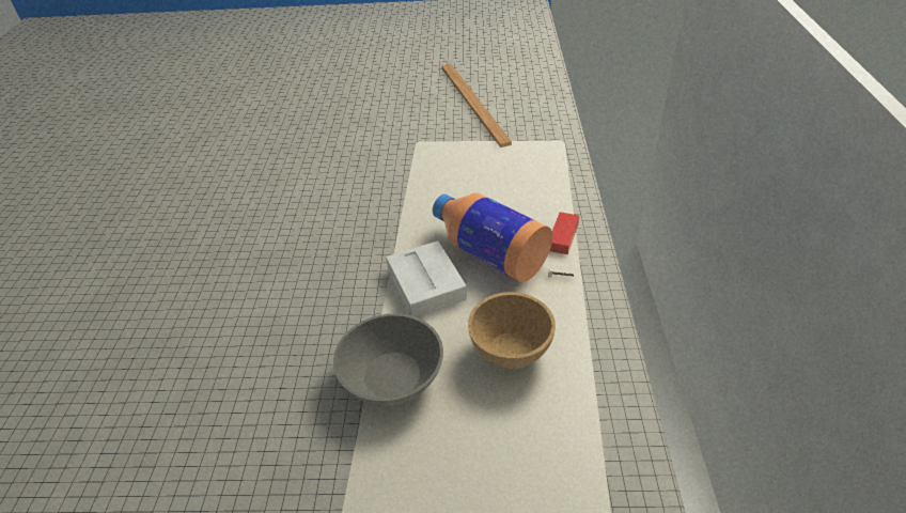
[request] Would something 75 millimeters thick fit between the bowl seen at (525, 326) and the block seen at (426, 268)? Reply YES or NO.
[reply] NO
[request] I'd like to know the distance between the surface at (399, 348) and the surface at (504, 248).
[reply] 149 millimeters
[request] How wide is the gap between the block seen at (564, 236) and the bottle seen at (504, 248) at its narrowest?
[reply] 15 millimeters
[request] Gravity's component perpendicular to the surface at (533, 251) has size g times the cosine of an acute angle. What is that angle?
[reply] 90°
